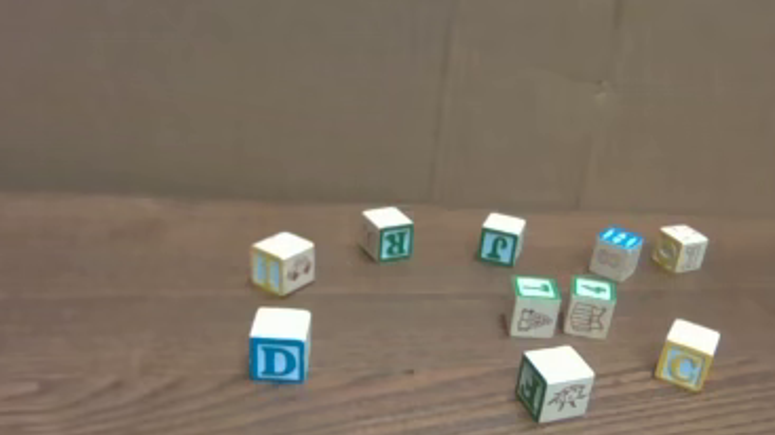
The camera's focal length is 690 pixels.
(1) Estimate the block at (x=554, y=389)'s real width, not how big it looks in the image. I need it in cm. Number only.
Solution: 4.7
